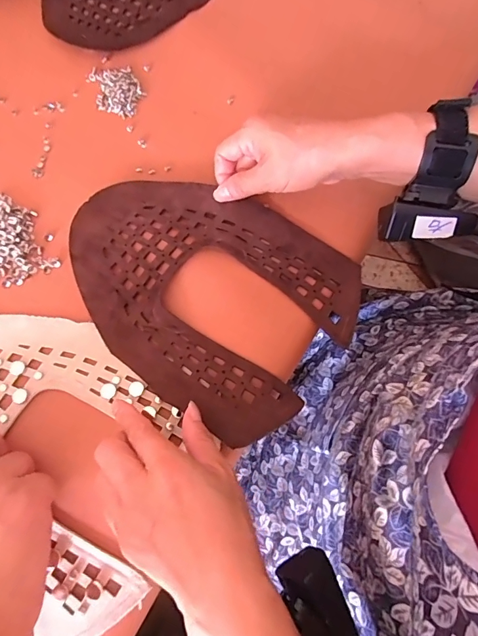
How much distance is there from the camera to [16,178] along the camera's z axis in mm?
372

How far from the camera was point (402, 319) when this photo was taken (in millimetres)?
447

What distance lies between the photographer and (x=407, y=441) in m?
0.264

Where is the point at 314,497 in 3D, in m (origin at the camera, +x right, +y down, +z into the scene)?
(0.068, 0.161, 0.361)

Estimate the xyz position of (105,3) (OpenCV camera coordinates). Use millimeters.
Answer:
(-142, -334, 427)

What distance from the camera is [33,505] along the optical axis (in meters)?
0.246

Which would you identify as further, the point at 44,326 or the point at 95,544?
the point at 44,326

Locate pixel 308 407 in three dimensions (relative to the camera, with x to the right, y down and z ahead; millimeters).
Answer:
(81, 104, 469)

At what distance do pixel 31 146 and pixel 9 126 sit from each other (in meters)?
0.034

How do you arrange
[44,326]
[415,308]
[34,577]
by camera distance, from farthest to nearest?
1. [415,308]
2. [44,326]
3. [34,577]

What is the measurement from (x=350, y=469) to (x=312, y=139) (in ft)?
0.849

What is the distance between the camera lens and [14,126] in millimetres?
390

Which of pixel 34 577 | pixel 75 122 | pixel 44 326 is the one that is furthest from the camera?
pixel 75 122

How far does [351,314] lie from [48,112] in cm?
34.8

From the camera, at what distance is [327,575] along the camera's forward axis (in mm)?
262

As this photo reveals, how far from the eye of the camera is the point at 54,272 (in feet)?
1.134

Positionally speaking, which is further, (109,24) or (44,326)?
(109,24)

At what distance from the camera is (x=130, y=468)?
24.7cm

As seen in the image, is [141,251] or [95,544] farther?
[141,251]

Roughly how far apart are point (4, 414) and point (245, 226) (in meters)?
0.248

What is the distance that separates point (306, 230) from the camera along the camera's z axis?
14.45 inches

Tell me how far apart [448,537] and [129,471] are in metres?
0.173

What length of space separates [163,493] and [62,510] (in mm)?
112
